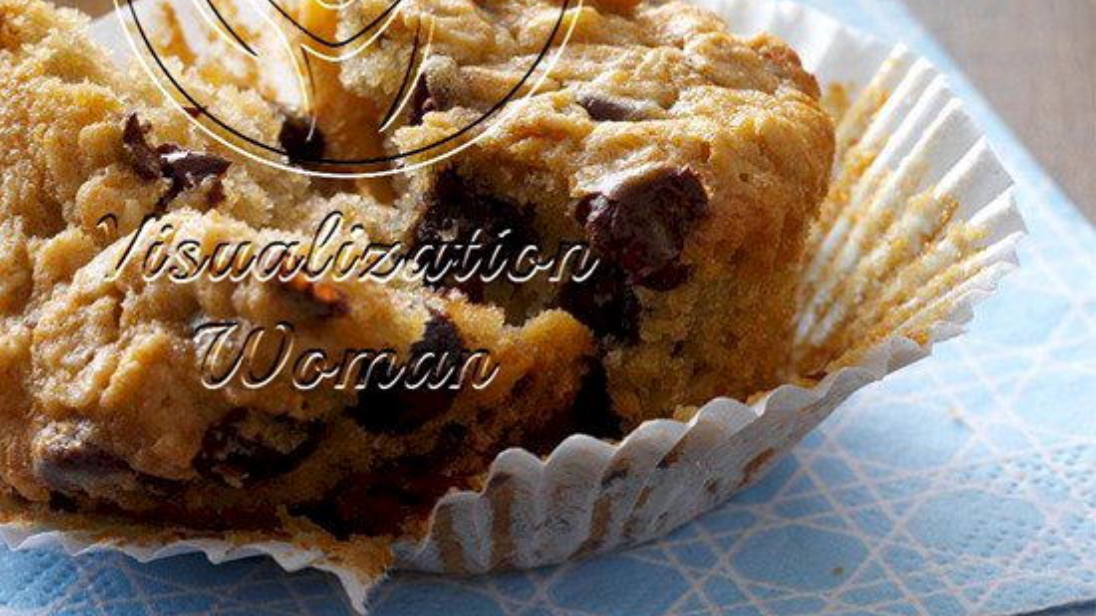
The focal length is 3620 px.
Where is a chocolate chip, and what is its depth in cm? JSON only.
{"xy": [644, 222], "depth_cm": 33.8}
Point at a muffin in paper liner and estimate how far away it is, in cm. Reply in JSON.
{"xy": [666, 469], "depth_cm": 34.1}
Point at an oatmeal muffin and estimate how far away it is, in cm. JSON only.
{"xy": [481, 216], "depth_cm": 34.9}
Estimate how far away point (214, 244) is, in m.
0.335
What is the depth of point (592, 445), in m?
0.331
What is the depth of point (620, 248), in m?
0.338
